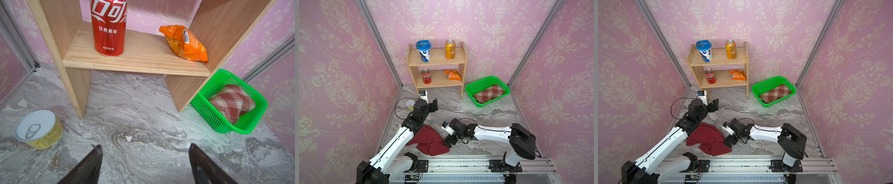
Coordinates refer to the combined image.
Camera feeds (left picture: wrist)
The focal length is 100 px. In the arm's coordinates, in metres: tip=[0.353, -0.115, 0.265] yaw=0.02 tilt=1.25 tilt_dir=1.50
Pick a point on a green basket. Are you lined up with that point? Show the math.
Green basket: at (205, 111)
Where the gripper would land if it went straight down: (121, 180)
Offset right in the picture ≈ 0.322 m
Offset up in the picture ≈ 0.223 m
Picture right, in the arm's axes = (cos(yaw), sin(yaw)) = (cos(0.02), sin(0.02)) = (1.000, 0.020)
Picture up, in the arm's axes = (-sin(yaw), cos(yaw)) = (-0.020, 1.000)
Move = offset right × picture right + offset up × picture up = 0.322 × (1.000, 0.020) + 0.223 × (-0.020, 1.000) = (0.318, 0.229) m
Goal = tip + move = (0.353, -0.115) + (0.318, 0.229) = (0.671, 0.114) m
Distance to move = √(0.318² + 0.229²) = 0.392 m
Lined up (within 0.02 m)? 0.392 ≥ 0.02, so no
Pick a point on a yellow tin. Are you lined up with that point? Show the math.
Yellow tin: at (38, 129)
Where the gripper would land if it went straight down: (121, 180)
Offset right in the picture ≈ -0.213 m
Offset up in the picture ≈ 0.079 m
Picture right, in the arm's axes = (cos(yaw), sin(yaw)) = (cos(0.02), sin(0.02)) = (1.000, 0.020)
Picture up, in the arm's axes = (-sin(yaw), cos(yaw)) = (-0.020, 1.000)
Move = offset right × picture right + offset up × picture up = -0.213 × (1.000, 0.020) + 0.079 × (-0.020, 1.000) = (-0.215, 0.075) m
Goal = tip + move = (0.353, -0.115) + (-0.215, 0.075) = (0.138, -0.040) m
Distance to move = √((-0.215)² + 0.075²) = 0.228 m
Lined up (within 0.02 m)? 0.228 ≥ 0.02, so no
